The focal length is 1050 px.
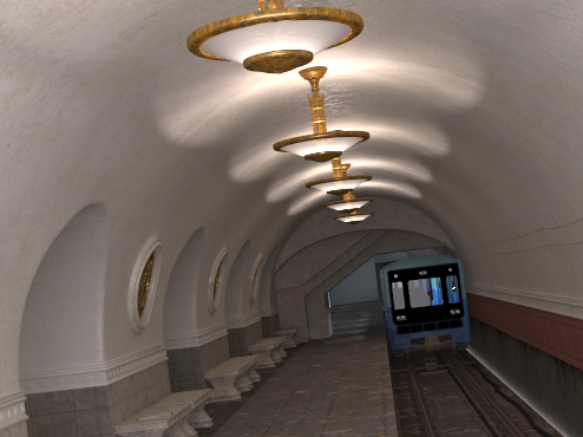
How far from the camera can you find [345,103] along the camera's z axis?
1319 centimetres

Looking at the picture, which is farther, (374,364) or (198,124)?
(374,364)

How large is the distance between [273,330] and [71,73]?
22498 mm

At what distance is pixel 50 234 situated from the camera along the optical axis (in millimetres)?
9182

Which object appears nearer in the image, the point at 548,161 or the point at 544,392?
the point at 548,161

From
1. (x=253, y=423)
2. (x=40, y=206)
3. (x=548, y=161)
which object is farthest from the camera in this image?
(x=253, y=423)

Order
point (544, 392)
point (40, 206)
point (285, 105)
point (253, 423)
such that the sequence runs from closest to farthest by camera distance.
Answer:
point (40, 206)
point (285, 105)
point (253, 423)
point (544, 392)

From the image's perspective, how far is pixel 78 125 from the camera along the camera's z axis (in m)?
8.35

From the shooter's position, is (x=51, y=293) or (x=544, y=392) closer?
(x=51, y=293)

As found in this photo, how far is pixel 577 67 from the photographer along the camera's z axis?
7.77 metres

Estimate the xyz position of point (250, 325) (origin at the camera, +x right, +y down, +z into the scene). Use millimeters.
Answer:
(-962, 2531, 24680)

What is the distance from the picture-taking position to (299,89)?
1181cm

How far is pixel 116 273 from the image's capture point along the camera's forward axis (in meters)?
11.9

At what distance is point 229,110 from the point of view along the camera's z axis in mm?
11515

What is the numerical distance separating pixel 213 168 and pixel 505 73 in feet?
17.9

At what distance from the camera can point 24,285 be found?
29.1 ft

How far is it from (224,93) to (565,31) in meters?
4.32

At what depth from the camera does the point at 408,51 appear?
9849 mm

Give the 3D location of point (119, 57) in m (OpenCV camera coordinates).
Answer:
(-1.26, -1.18, 7.80)

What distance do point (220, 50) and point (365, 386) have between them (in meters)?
12.0

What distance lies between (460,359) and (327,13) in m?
26.1

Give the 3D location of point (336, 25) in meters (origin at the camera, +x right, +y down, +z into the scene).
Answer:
(0.25, -1.05, 5.78)

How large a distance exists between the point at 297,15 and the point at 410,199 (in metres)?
22.0
